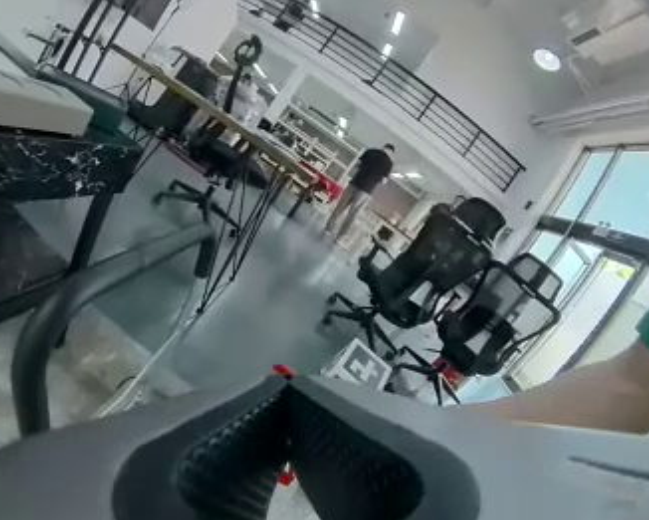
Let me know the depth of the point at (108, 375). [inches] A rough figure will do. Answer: 35in
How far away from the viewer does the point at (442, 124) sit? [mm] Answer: 5965mm
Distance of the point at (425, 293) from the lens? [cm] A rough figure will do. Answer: 180cm
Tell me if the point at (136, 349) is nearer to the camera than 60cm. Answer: No
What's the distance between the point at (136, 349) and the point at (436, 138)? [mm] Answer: 6511mm
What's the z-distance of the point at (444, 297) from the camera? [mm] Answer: 2031mm
